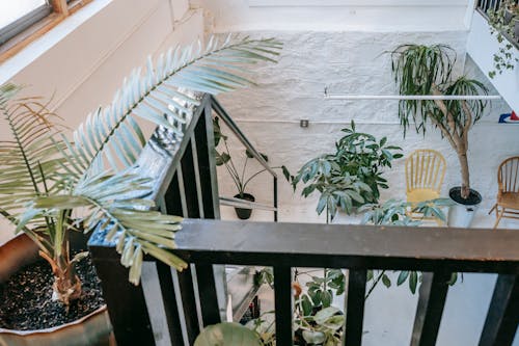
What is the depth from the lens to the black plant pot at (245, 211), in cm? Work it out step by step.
Edge pixels: (244, 192), (244, 219)
Physical size across the view: about 29.7 cm
Apparent size = 219 - 192 = 27 px
Focal length: about 500 px
Depth = focal length * physical size / apparent size = 500 * 29.7 / 27 = 550.0 cm
